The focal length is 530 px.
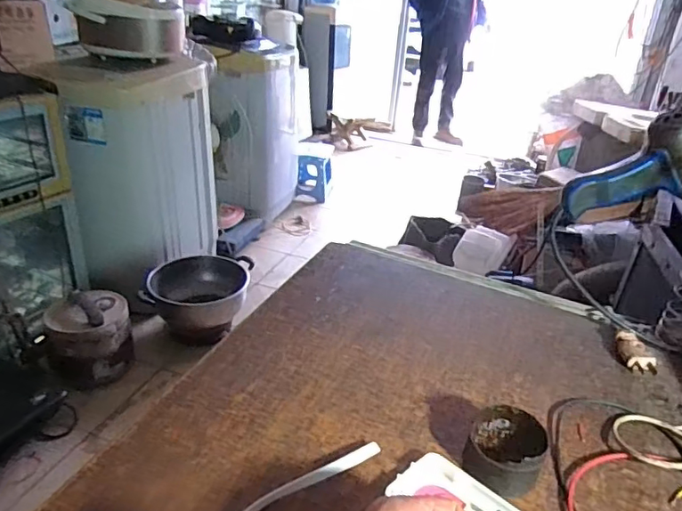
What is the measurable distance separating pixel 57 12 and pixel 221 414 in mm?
1823

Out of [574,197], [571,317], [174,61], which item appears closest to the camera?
[574,197]

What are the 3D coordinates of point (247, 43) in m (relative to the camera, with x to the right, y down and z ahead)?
(-0.413, -0.933, 2.344)

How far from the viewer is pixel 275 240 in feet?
7.66

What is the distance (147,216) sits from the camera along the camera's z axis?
1.68 meters

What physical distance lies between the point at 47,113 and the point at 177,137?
39.8 cm

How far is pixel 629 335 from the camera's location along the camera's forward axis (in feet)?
1.89

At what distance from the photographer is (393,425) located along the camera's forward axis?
45.7 centimetres

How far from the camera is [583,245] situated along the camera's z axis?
185.6 cm

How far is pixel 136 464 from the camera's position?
397 mm

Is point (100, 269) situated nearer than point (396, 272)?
No

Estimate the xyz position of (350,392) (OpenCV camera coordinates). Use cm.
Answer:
(0.9, 12.4, 48.5)

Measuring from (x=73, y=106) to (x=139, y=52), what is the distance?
32.1cm

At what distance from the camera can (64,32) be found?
1836mm

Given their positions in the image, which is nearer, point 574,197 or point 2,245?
point 574,197

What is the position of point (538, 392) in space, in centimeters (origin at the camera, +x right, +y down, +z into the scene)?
(18.9, 13.1, 51.1)

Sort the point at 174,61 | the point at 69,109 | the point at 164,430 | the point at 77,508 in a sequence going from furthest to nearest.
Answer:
the point at 174,61 > the point at 69,109 > the point at 164,430 > the point at 77,508

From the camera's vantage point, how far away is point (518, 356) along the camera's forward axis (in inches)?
21.90

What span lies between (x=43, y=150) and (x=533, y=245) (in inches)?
65.45

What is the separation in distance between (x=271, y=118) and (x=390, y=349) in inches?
79.45

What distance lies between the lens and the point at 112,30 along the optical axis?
5.290ft

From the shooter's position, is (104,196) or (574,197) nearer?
(574,197)

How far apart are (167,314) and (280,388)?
137.8 cm
